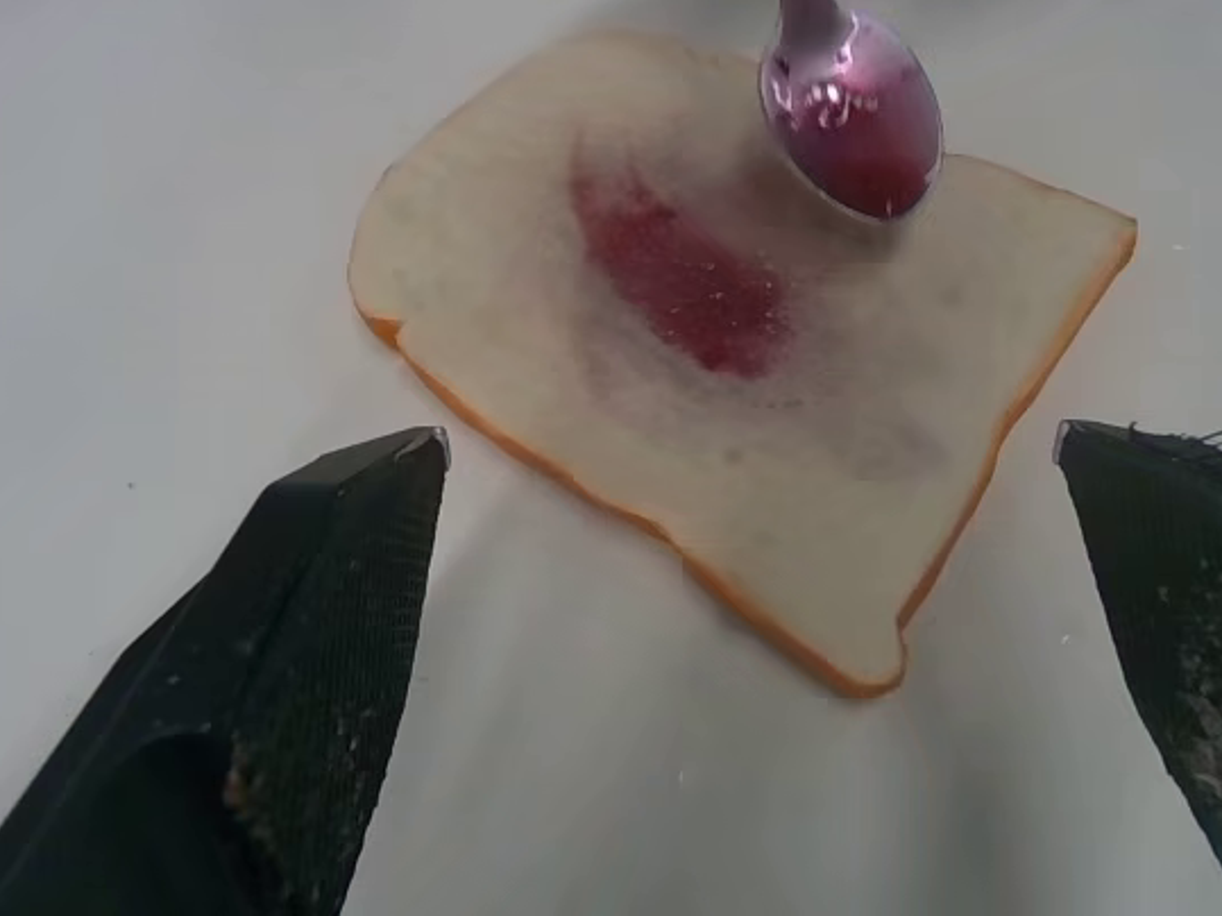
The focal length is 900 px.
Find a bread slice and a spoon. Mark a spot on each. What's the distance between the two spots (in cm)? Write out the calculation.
Bread slice: pixel (769, 377), depth ≈ 15.8 cm
Spoon: pixel (851, 105), depth ≈ 15.6 cm
Difference across the image ≈ 4.9 cm
Depth difference = 15.8 - 15.6 = 0.2 cm
Straight-line distance = √(difference across the image² + depth difference²) = √(4.9² + 0.2²) = 4.9 cm
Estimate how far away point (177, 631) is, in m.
0.06
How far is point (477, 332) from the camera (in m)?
0.17
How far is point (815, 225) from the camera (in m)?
0.17
